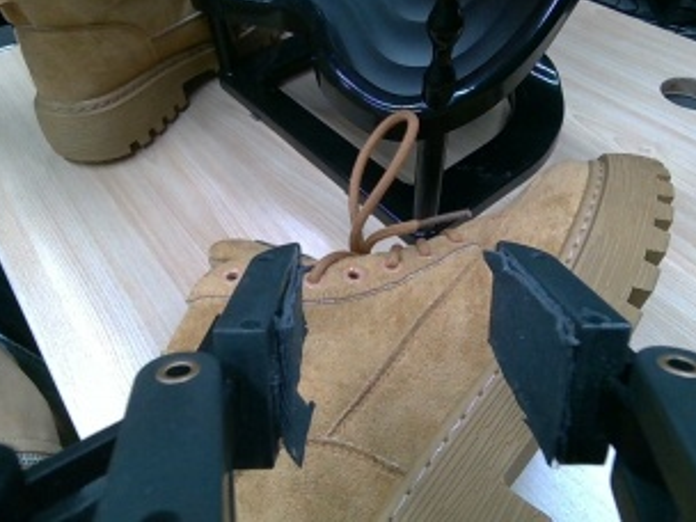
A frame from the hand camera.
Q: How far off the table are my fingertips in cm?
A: I'd estimate 16.3 centimeters.
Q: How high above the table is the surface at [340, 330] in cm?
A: It's 9.0 centimeters up.
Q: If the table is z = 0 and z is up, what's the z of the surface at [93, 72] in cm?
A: Its height is 6.2 centimeters.
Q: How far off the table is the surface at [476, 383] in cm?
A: It's 9.4 centimeters up.
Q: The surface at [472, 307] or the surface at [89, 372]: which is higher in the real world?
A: It's the surface at [472, 307].
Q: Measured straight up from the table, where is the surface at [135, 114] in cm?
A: Its height is 2.8 centimeters.
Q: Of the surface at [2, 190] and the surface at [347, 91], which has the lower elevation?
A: It's the surface at [2, 190].
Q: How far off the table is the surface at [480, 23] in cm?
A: Its height is 12.3 centimeters.
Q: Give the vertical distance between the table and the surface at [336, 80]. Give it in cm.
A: It's 10.5 centimeters up.
